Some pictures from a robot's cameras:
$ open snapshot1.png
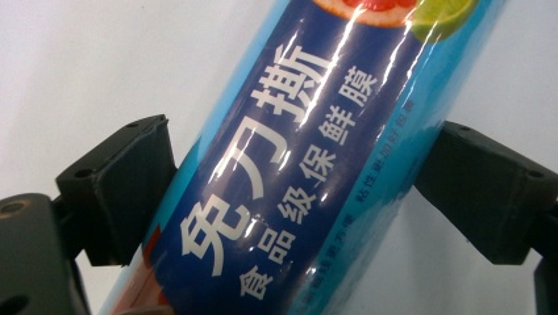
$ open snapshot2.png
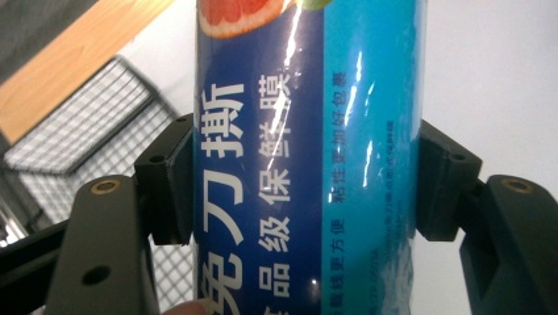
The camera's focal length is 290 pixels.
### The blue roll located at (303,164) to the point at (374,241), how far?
Roughly 2.6cm

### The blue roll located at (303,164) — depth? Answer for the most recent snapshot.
Roughly 6.5cm

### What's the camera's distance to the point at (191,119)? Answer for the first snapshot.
Roughly 12.2cm

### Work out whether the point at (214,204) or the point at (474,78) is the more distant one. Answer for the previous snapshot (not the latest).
The point at (474,78)

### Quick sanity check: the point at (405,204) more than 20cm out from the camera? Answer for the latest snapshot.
No

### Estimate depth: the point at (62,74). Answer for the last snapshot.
Roughly 35.9cm

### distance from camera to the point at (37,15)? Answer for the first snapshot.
Roughly 12.8cm

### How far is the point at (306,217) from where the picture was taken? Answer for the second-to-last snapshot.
Roughly 6.1cm

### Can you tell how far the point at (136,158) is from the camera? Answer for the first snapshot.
Roughly 7.6cm

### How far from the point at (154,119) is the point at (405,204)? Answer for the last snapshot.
Roughly 30.8cm

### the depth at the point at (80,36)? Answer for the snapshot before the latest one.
Roughly 12.7cm

